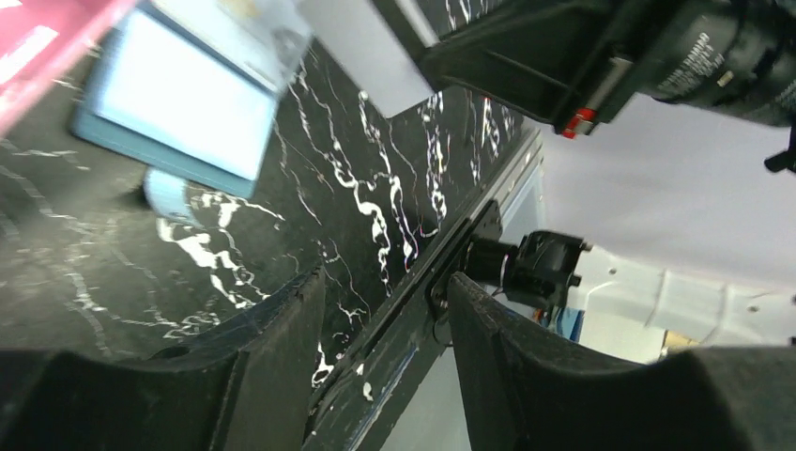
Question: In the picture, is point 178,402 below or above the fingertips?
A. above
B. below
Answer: B. below

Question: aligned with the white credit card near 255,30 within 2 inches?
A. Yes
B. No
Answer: B. No

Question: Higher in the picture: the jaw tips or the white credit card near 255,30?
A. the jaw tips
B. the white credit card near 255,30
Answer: B. the white credit card near 255,30

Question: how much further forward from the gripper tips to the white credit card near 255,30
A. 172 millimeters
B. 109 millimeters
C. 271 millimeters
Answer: A. 172 millimeters

